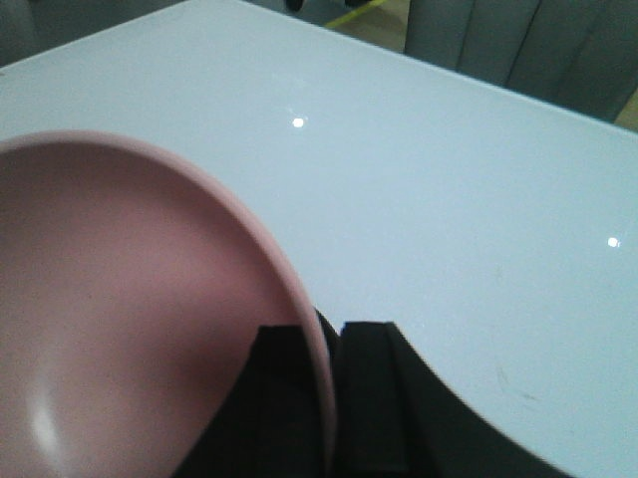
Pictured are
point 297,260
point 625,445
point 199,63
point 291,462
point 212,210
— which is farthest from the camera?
point 199,63

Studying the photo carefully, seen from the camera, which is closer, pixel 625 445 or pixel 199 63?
pixel 625 445

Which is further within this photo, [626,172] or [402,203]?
[626,172]

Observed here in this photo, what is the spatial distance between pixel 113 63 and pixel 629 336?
61.9 centimetres

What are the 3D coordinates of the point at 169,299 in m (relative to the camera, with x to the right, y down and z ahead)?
(-0.044, 0.022, 0.149)

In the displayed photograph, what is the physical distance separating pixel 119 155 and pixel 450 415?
97 millimetres

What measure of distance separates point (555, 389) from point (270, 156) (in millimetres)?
323

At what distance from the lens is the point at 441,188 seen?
1.561 feet

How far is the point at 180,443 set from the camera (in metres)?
0.150

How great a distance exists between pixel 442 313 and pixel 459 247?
75 mm

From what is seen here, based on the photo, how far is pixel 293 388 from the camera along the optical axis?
94 mm

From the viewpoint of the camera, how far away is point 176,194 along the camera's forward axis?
0.134 metres

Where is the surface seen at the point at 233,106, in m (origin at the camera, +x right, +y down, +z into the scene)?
(-0.095, -0.139, 0.564)

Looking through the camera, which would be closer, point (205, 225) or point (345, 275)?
point (205, 225)

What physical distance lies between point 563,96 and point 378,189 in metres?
0.674

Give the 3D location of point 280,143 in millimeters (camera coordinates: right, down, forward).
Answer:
(-38, -88, 517)

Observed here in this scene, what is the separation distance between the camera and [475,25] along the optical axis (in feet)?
3.308

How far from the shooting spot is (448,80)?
2.063 ft

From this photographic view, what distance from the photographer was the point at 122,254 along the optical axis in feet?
0.474

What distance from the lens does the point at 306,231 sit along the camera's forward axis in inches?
16.81

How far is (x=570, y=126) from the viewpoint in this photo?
56.4 centimetres

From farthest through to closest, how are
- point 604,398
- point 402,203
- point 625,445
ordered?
point 402,203, point 604,398, point 625,445
